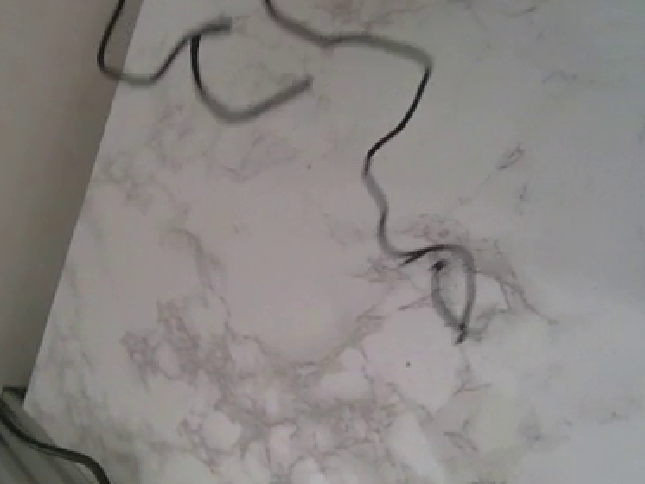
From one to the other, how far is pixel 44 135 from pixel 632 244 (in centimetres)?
58.4

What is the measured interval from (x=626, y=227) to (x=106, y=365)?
406mm

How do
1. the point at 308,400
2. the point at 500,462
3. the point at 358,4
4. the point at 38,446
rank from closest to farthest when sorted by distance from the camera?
the point at 500,462 → the point at 308,400 → the point at 358,4 → the point at 38,446

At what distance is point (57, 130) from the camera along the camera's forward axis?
687mm

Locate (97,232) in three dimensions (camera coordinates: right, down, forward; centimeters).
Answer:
(-20.4, -0.9, 60.9)

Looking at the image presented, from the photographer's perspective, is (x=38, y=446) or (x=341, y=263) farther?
(x=38, y=446)

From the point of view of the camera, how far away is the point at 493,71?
1.087 ft

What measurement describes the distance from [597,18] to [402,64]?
0.349 ft

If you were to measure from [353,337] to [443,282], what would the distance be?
0.058m

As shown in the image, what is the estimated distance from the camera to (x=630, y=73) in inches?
11.12

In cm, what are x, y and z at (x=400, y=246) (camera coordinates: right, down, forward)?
(3.8, 0.3, 34.3)

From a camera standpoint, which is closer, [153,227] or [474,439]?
[474,439]

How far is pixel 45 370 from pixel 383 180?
415 mm

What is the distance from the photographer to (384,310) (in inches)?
13.31

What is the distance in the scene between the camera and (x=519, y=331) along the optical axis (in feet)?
0.930

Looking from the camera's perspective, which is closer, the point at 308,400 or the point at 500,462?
the point at 500,462

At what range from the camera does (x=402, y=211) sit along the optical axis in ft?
1.144

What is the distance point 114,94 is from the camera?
72.3cm

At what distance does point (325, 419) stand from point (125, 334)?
236 mm

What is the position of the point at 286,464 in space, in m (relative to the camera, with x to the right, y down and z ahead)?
(-0.019, 0.119, 0.358)

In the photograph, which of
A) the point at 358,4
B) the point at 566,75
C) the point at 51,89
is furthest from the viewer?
the point at 51,89

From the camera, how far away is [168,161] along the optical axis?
1.790 ft

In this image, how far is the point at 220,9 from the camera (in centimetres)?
54.8
